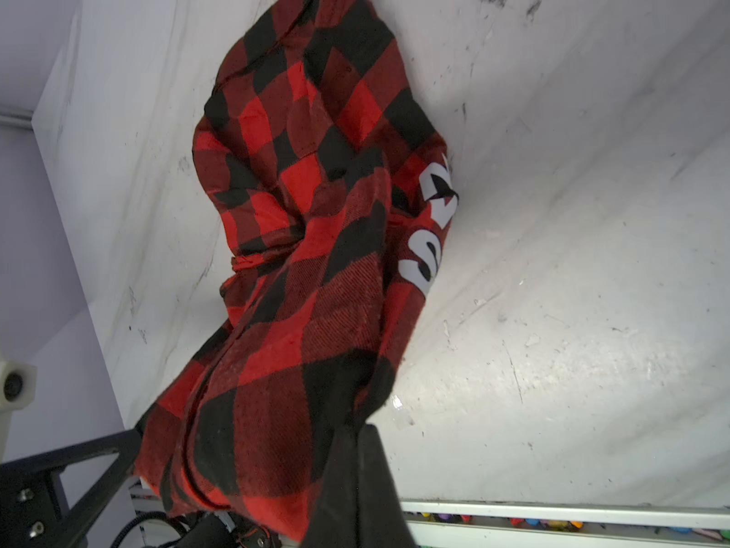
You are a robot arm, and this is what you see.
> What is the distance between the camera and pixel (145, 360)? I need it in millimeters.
About 491 mm.
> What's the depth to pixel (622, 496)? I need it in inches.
About 8.2 in.
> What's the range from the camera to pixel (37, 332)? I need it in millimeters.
About 531 mm.
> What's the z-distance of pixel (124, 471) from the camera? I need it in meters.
About 0.211 m.
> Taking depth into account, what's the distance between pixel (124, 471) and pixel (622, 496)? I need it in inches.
About 13.1 in.
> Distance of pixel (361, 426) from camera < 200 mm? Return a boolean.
True
